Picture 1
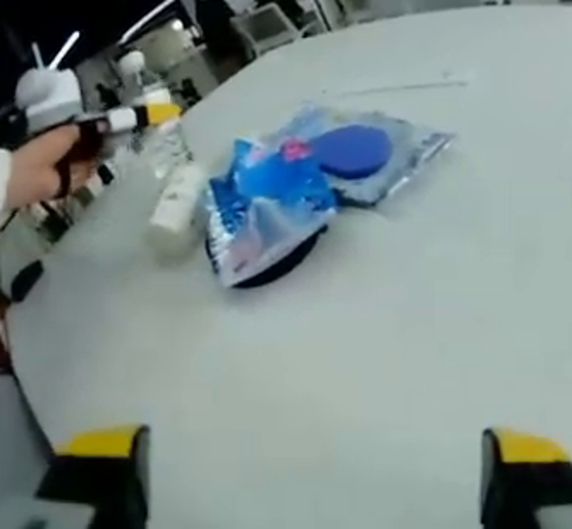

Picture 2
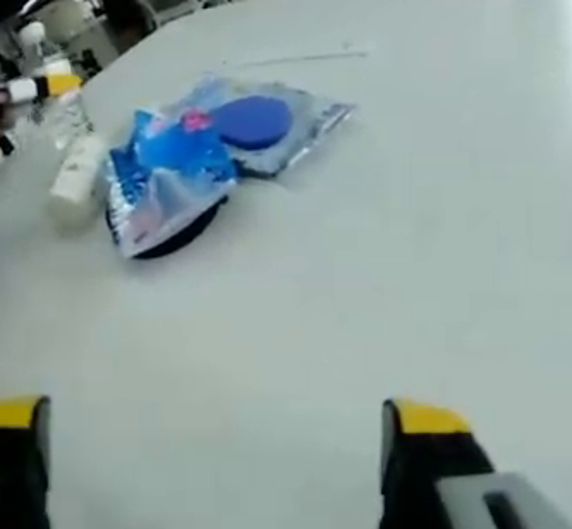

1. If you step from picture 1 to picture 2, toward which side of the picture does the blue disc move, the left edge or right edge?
left edge
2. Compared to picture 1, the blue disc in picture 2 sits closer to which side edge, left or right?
left
